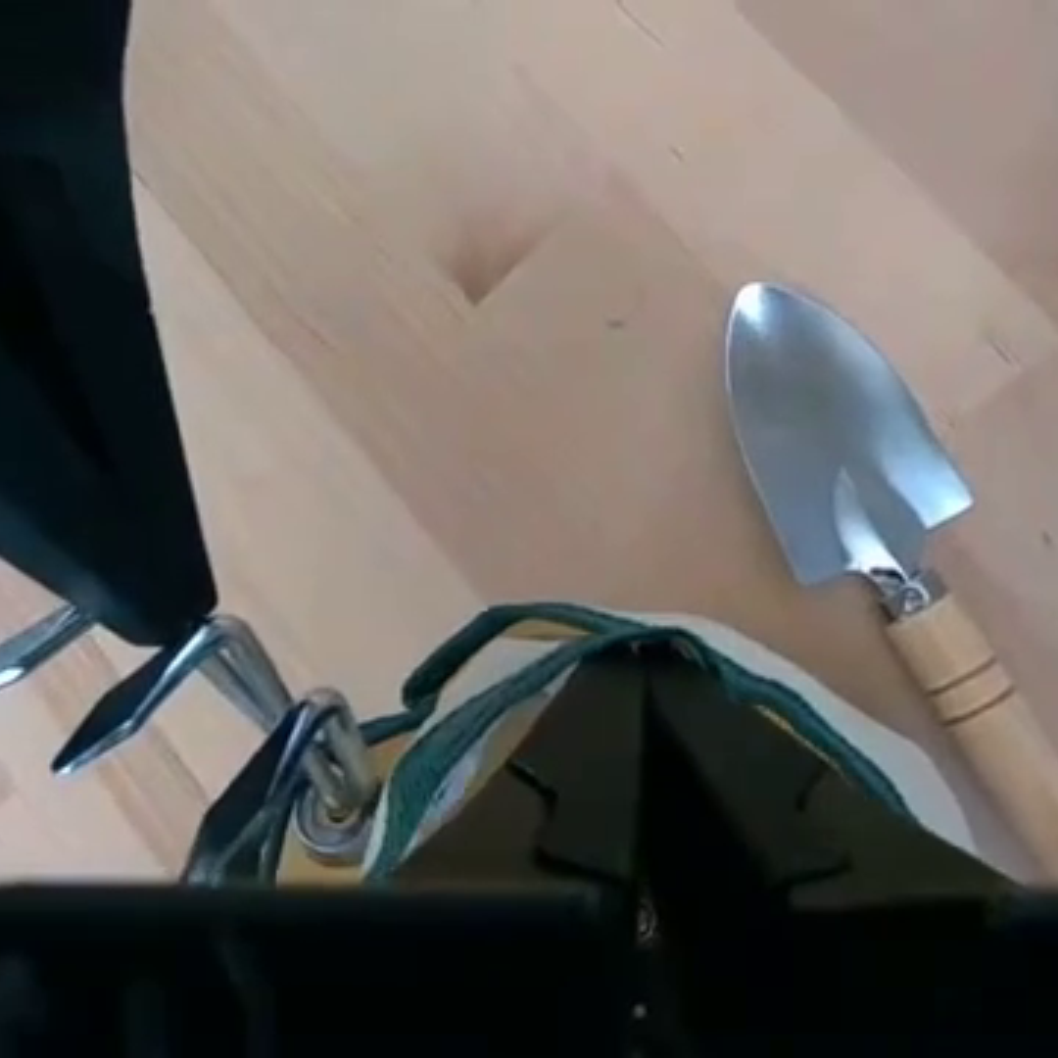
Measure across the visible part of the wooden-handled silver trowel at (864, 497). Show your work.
True span ≈ 13.6 cm
Edge pixels: (766, 287), (1029, 849)
Span in the image = √((1029 - 766)² + (849 - 287)²) = 620 px
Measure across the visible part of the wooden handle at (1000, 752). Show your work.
True span ≈ 1.5 cm
Edge pixels: (976, 769), (1038, 729)
Span in the image = √((1038 - 976)² + (769 - 729)²) = 74 px
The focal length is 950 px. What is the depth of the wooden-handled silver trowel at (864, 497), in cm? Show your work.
Distance = focal length × true span / span in the image = 950 × 13.6 / 620 = 20.8 cm
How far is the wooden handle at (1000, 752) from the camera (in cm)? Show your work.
Distance = focal length × true span / span in the image = 950 × 1.5 / 74 = 19.3 cm
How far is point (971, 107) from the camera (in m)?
0.216
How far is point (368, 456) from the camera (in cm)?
24.7
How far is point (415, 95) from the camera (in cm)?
24.5
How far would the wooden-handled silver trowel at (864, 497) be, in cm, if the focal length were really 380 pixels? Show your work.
Distance = focal length × true span / span in the image = 380 × 13.6 / 620 = 8.3 cm
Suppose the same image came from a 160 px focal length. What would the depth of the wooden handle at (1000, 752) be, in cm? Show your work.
Distance = focal length × true span / span in the image = 160 × 1.5 / 74 = 3.2 cm
